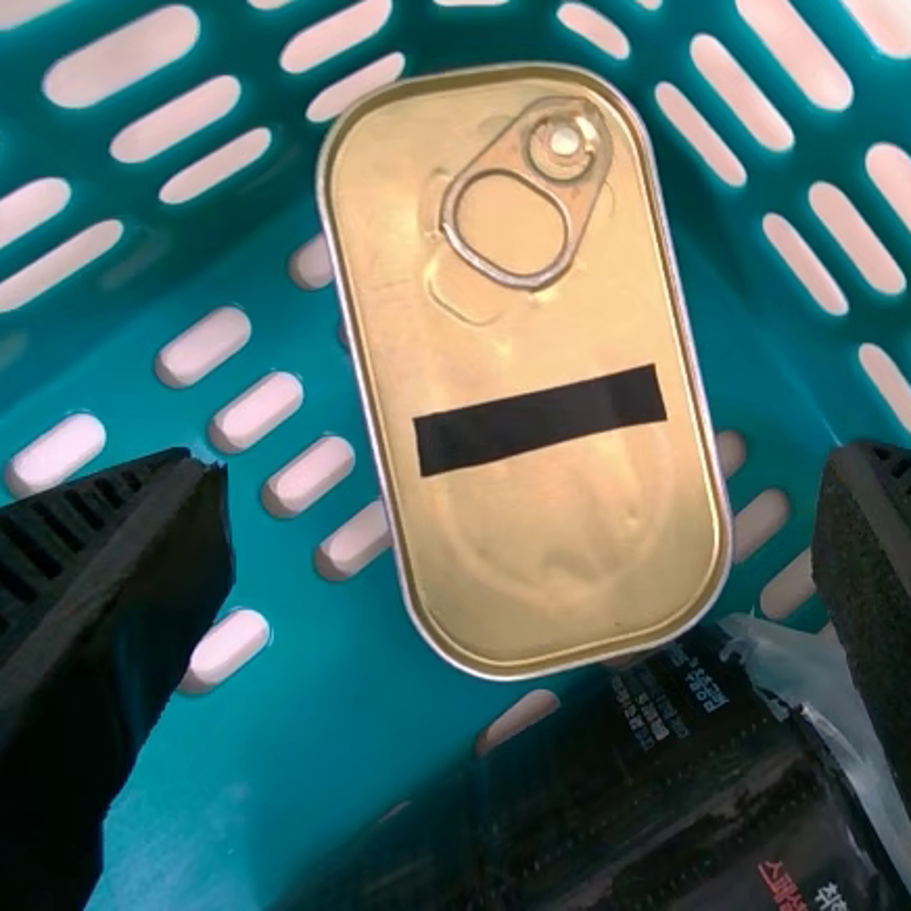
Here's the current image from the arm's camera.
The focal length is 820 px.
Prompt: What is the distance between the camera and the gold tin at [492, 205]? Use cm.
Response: 13.8

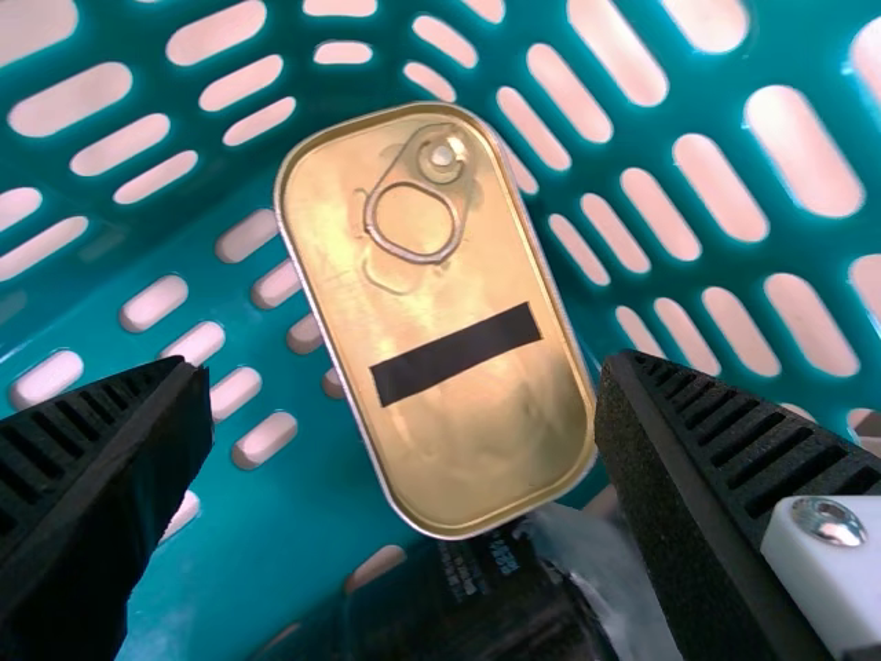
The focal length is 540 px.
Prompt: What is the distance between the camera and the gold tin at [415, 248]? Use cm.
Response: 13.0

